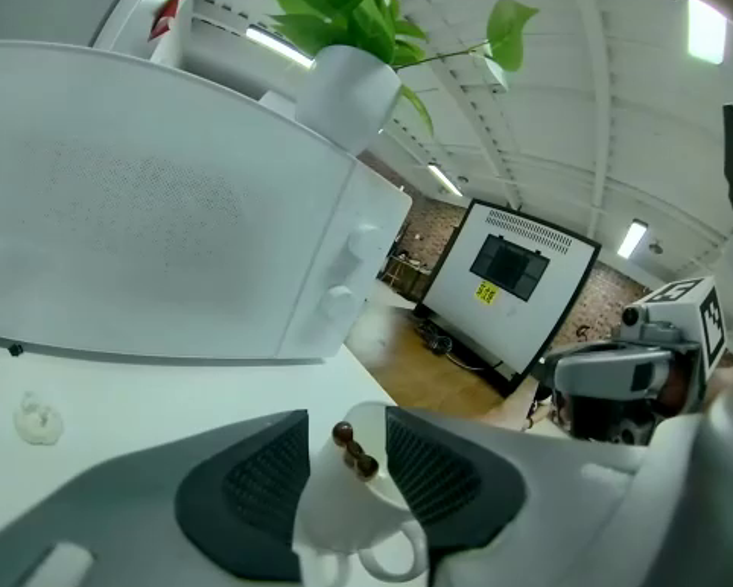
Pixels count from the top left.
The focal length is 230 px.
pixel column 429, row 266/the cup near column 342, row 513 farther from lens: Pixel column 429, row 266.
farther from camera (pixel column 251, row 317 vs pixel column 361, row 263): Pixel column 361, row 263.
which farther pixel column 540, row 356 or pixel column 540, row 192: Pixel column 540, row 192.
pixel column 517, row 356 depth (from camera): 576 mm.
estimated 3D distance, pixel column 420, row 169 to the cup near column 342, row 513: 5112 mm.
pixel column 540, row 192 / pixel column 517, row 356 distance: 4161 mm.
